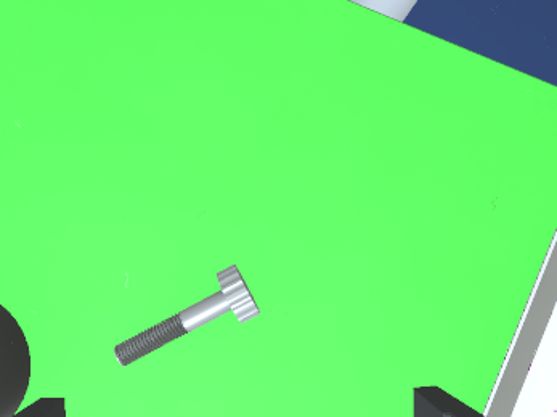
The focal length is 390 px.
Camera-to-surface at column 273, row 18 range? Its depth is about 0.226m.
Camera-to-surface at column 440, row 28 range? Its depth is about 1.036m.
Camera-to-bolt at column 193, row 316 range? Its depth is about 0.186m.
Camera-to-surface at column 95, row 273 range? Its depth is about 0.204m.
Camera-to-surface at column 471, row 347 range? Its depth is about 0.217m.
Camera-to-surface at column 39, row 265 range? Its depth is about 0.201m.
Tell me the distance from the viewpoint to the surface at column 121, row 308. Estimated at 0.203m.
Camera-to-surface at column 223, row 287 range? About 0.182m from the camera.
